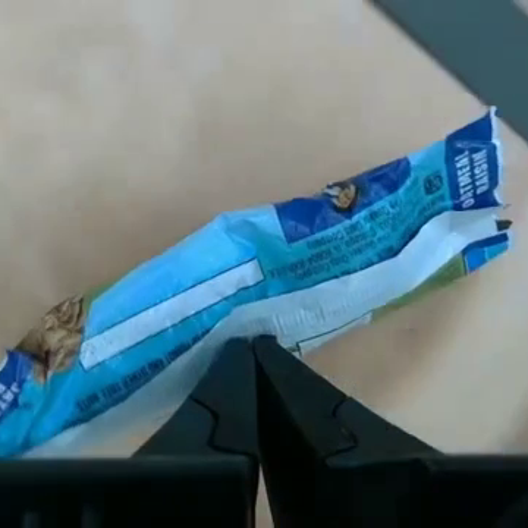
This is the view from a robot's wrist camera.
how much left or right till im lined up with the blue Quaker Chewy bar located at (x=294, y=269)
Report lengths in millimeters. Right 10 millimeters
